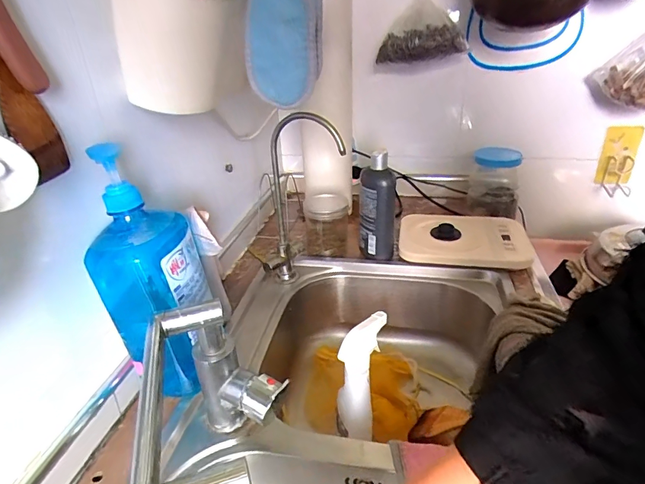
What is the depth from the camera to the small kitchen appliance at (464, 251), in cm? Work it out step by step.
Edge pixels: (398, 239), (534, 248)
Real size parallel to the image plane ≈ 25.7 cm
Size in the image = √((534 - 398)² + (248 - 239)²) = 136 px
Focal length ≈ 400 px
Distance from the camera = focal length × real size / size in the image = 400 × 25.7 / 136 = 75.6 cm
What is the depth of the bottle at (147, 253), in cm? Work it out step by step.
Edge pixels: (103, 142), (185, 396)
Real size parallel to the image plane ≈ 29.3 cm
Size in the image = √((185 - 103)² + (396 - 142)²) = 267 px
Distance from the camera = focal length × real size / size in the image = 400 × 29.3 / 267 = 43.9 cm
